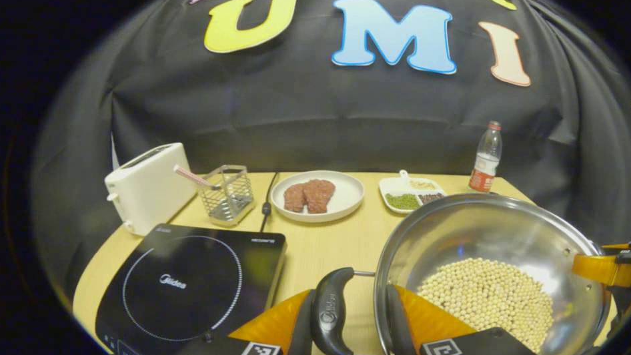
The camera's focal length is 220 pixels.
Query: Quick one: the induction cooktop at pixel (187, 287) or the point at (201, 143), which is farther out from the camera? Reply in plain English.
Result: Seen from the camera, of the point at (201, 143) and the induction cooktop at pixel (187, 287) the further one is the point at (201, 143).
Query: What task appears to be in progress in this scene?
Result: A pan holding small, round, pale items is being handled, apparently as part of preparing food.
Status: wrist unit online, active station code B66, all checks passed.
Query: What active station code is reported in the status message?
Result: B66
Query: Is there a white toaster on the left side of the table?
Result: Yes, a white toaster stands on the left side of the table.
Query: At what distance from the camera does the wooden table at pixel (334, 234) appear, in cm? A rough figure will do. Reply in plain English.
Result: In camera coordinates, the wooden table at pixel (334, 234) has a depth of 38 centimeters.
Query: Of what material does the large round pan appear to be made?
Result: Shiny metal
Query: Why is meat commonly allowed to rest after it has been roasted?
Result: Resting helps the meat retain its juices when it is cut.
